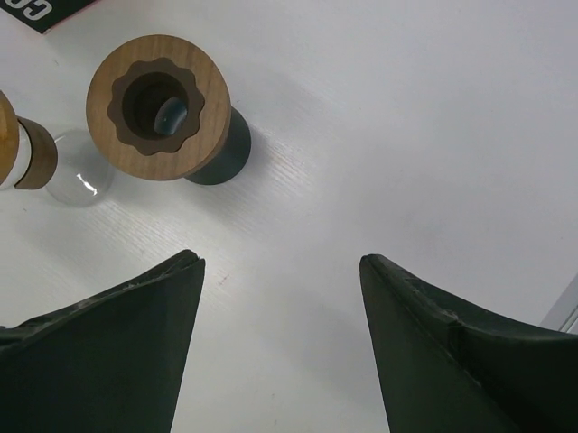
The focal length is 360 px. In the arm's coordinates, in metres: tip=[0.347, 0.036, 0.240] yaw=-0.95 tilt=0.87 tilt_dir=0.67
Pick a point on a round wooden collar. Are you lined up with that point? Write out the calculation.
Round wooden collar: pixel (157, 68)
Spot straight below the gripper: (295, 231)
Gap right in the picture: about -0.092 m
Gap up in the picture: about 0.117 m
Picture right, in the arm's axes = (cos(yaw), sin(yaw)) = (cos(-0.95), sin(-0.95)) = (0.582, -0.813)
Picture up, in the arm's axes = (-sin(yaw), cos(yaw)) = (0.813, 0.582)
Move = gap right * picture right + gap up * picture up = -0.092 * (0.582, -0.813) + 0.117 * (0.813, 0.582) = (0.042, 0.143) m
Target = tip + move = (0.347, 0.036) + (0.042, 0.143) = (0.389, 0.179) m
Distance to move = sqrt(0.042^2 + 0.143^2) = 0.149 m
Lined up (within 0.02 m)? 0.149 >= 0.02, so no
